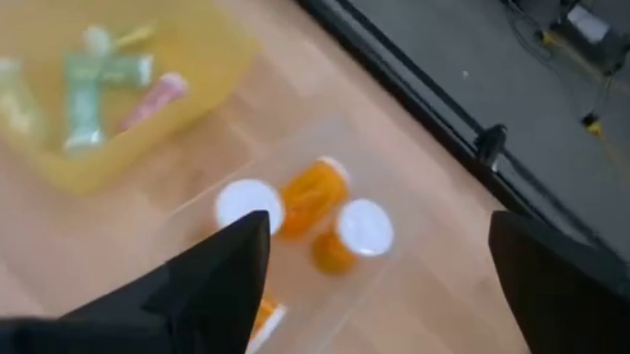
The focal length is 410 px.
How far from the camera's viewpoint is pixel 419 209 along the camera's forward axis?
0.43 meters

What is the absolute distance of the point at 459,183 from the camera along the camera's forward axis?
47.0 cm

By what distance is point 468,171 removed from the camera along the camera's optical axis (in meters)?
0.48

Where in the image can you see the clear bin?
(311, 305)

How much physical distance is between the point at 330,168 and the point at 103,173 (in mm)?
173

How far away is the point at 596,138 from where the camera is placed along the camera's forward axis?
86.47 inches

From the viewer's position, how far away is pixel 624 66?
104.67 inches

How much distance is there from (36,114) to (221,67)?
154mm

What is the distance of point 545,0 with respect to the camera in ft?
8.03

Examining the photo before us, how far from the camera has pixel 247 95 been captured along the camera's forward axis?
402 millimetres

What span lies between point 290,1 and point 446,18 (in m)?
1.84

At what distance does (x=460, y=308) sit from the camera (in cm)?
39.5

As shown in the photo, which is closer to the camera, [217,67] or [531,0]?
[217,67]

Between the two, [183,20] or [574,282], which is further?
[183,20]

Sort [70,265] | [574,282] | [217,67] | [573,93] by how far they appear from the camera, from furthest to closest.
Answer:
1. [573,93]
2. [217,67]
3. [70,265]
4. [574,282]

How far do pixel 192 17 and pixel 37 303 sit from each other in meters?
0.28

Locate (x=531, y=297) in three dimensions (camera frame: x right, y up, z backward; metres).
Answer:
(0.047, -0.026, -0.086)

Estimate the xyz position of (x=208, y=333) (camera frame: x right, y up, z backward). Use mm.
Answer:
(-18, -26, -72)
